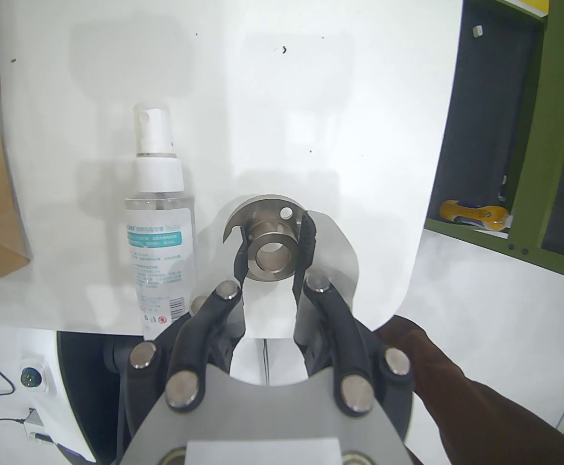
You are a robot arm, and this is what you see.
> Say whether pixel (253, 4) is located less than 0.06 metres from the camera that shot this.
nope
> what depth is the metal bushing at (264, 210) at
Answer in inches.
approx. 5.0 inches
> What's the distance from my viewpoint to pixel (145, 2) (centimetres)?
approx. 12.6 centimetres
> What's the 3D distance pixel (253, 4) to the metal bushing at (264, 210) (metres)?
approx. 0.129 metres
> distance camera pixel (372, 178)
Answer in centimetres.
approx. 16.6 centimetres
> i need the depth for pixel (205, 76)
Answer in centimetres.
approx. 14.0 centimetres
